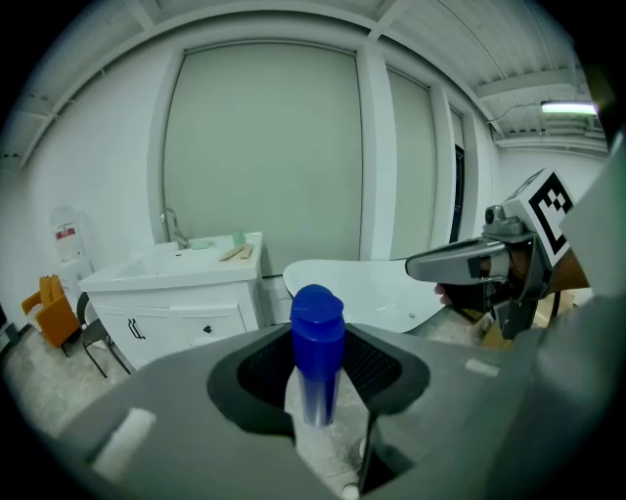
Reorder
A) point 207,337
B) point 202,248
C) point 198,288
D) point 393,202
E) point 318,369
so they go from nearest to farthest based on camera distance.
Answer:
point 318,369
point 198,288
point 207,337
point 202,248
point 393,202

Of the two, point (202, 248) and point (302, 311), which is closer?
point (302, 311)

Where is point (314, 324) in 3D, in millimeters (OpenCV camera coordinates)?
(0, 47, 91)

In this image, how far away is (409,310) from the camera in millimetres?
1086

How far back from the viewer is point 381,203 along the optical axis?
40.73 inches

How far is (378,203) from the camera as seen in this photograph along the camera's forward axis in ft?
3.38

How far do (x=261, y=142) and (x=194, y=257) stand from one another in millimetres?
847

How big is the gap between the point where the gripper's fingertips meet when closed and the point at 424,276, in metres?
0.12

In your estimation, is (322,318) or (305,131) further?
(305,131)

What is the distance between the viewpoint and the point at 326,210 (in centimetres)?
110.3

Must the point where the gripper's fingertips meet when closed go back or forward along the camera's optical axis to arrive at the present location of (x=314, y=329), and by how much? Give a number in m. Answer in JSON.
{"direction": "back", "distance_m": 0.019}

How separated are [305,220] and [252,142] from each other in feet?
2.21

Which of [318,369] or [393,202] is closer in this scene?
[318,369]

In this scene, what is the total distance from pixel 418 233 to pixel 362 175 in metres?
0.89

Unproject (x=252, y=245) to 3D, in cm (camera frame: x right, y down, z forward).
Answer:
(-31.1, -3.5, 71.5)

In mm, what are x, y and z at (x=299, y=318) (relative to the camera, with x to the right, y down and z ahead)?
(-10, 45, 94)

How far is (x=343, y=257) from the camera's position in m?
1.26

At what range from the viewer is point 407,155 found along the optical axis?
110.8cm

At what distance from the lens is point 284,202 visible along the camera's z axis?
1002 mm

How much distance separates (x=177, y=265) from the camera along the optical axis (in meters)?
0.58

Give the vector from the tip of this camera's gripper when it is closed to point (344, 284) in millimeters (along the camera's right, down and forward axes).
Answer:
(209, 178, 923)

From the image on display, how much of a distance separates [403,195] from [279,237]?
1175mm

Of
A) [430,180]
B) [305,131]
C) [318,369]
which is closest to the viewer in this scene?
[318,369]

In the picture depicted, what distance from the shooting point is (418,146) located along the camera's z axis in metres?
1.11

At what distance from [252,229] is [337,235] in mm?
654

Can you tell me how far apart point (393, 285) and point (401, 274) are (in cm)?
11.9

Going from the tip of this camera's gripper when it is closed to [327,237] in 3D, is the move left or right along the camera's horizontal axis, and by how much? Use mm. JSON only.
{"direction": "right", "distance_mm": 93}
